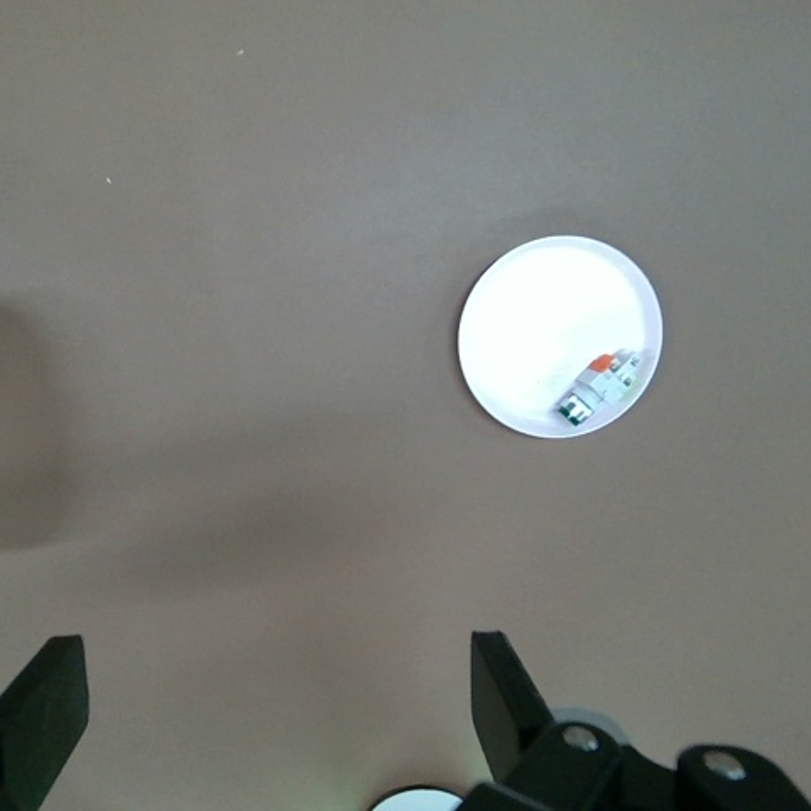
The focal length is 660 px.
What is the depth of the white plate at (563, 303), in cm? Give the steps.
Physical size: about 18.5 cm
Edges: (460, 336), (661, 336)
Size in pixels = 661 - 460 = 201 px
Depth = focal length * physical size / size in pixels = 660 * 18.5 / 201 = 60.7 cm
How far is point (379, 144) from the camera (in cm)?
59.5
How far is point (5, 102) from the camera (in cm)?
60.1
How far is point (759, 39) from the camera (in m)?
0.568
